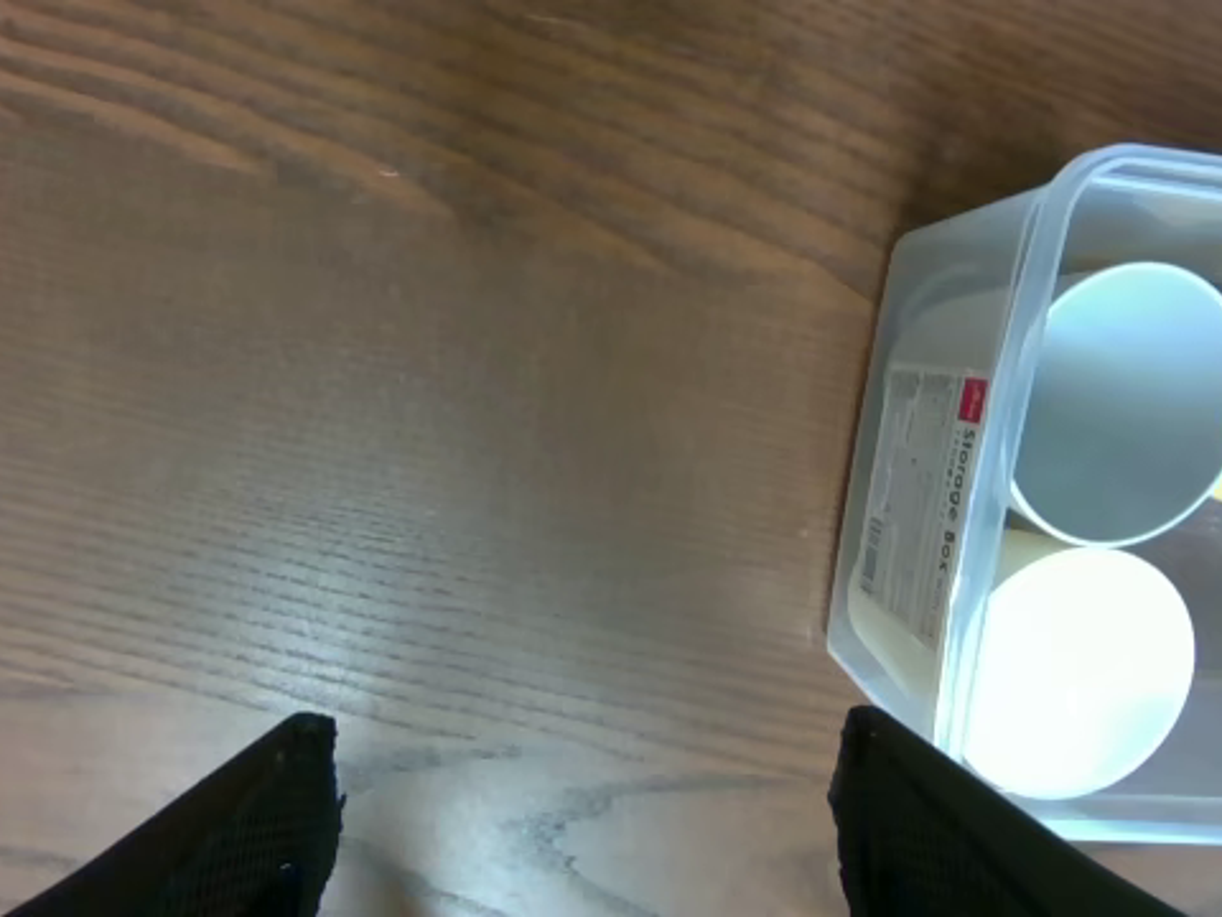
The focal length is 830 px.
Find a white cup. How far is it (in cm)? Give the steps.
Pixel: (1141, 383)
Endpoints: (1109, 546), (1170, 267)
Size in the image = √((1170 − 1109)² + (546 − 267)²) = 286 px
Real size ≈ 7.6 cm
Distance = focal length × real size ÷ size in the image = 830 × 7.6 ÷ 286 = 22.1 cm
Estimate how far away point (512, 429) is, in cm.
28.8
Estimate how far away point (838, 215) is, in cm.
29.2
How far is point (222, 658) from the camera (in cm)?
28.7
